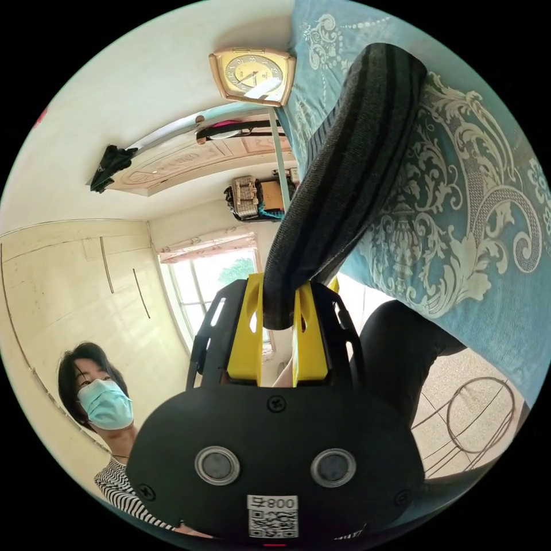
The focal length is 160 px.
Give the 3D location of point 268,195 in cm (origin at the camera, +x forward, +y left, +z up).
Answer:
(220.0, 15.2, 124.4)

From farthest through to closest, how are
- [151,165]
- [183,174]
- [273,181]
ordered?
[273,181]
[183,174]
[151,165]

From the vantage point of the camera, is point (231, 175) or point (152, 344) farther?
point (152, 344)

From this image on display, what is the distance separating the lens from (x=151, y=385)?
7.425ft

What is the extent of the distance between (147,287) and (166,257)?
30.50 inches

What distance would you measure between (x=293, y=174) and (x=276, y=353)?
12.514ft

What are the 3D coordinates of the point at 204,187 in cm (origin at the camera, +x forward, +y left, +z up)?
(210.5, 113.5, 140.9)

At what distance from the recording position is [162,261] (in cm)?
302.2

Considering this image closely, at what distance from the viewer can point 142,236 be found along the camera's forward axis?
2659 millimetres

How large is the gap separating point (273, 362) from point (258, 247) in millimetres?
2873

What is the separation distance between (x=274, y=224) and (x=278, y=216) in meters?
0.551

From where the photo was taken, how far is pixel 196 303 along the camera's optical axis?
3.634 m

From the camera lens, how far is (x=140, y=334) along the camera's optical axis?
2.368 metres

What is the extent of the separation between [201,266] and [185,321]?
1.594 metres

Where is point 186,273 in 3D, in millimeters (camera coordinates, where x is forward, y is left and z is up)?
(3385, 2125, 151)

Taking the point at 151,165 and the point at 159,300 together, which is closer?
the point at 151,165

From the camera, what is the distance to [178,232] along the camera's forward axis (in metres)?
2.910

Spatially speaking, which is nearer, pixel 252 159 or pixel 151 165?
pixel 151 165

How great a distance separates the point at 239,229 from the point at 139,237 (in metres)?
2.199

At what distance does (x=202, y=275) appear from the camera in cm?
339.0

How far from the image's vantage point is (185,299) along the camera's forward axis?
3604 mm

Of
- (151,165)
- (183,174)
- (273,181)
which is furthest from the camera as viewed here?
(273,181)

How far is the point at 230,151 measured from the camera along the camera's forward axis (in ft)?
4.474
